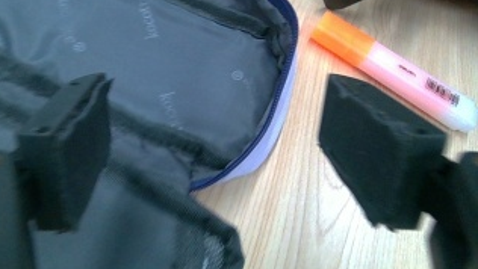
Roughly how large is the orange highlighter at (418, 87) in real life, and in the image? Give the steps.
Actual span ≈ 11.7 cm
Endpoints: (317, 24), (475, 123)
Span in pixels = √((475 - 317)² + (123 - 24)²) = 186 px
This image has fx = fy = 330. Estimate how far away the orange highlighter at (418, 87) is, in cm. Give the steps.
Distance = focal length × actual span / span in pixels = 330 × 11.7 / 186 = 20.8 cm
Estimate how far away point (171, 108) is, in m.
0.18
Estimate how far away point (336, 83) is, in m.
0.10
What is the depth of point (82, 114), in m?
0.08
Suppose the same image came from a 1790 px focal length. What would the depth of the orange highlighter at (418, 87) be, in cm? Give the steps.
Distance = focal length × actual span / span in pixels = 1790 × 11.7 / 186 = 112.6 cm
